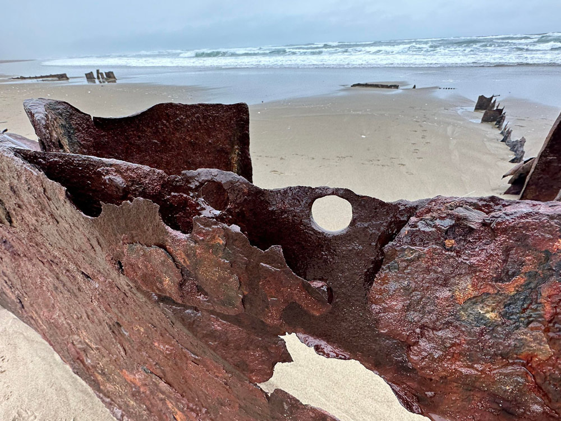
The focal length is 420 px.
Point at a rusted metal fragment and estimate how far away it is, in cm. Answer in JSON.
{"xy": [150, 134], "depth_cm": 136.3}
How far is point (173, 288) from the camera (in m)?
0.827
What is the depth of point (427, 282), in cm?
70.8
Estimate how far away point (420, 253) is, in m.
0.705
